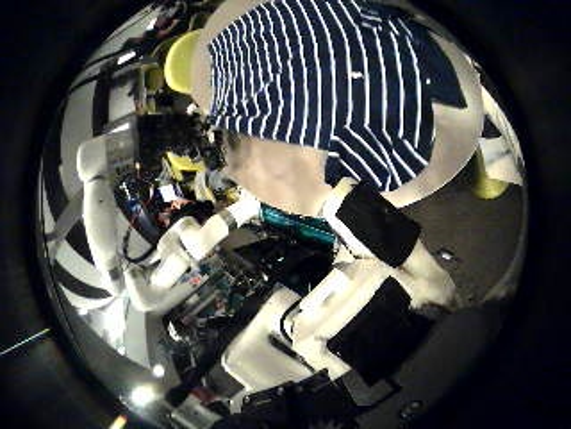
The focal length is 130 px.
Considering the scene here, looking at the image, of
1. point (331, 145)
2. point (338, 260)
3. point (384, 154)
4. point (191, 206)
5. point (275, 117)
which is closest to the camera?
point (384, 154)

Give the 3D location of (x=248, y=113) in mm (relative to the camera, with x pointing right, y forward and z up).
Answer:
(-84, 294, 251)

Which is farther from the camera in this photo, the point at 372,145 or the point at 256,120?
the point at 256,120

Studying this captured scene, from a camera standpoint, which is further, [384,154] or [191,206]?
[191,206]

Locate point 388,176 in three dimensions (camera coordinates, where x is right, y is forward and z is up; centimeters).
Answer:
(17.7, 18.4, 5.8)

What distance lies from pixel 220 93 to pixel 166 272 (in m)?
0.576

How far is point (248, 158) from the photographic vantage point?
390 mm

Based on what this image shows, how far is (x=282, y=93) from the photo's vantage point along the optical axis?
0.228 m

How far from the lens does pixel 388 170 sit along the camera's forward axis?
178 mm

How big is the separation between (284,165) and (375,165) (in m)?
0.206

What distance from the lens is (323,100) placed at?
0.639 ft

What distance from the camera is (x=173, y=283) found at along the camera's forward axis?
0.329 m

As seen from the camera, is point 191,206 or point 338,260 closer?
point 338,260

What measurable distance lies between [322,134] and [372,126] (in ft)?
0.303

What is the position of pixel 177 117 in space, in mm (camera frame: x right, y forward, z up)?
(-210, 190, 190)

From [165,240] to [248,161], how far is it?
0.393m

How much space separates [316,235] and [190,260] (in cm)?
45.1

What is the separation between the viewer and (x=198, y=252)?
397 millimetres

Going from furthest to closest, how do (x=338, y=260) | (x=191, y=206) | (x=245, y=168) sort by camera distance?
(x=191, y=206) > (x=245, y=168) > (x=338, y=260)

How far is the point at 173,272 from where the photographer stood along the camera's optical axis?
327 mm

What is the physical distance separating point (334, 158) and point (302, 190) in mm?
133

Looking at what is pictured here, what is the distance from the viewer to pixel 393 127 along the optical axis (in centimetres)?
14.8

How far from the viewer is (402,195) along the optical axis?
0.641ft
